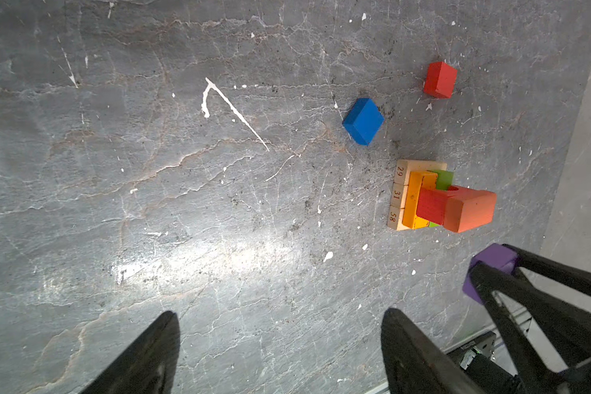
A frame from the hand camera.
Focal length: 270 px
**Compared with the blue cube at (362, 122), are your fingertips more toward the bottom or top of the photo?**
Bottom.

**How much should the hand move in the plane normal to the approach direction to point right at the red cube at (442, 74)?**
Right 6.9 in / up 2.0 in.

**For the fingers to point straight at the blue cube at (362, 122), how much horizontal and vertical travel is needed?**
Right 3.0 in / up 0.7 in.

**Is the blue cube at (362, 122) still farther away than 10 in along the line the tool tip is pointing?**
Nope.

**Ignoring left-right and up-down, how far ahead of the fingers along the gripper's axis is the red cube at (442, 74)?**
9.3 in.

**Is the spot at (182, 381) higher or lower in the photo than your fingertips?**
Lower.

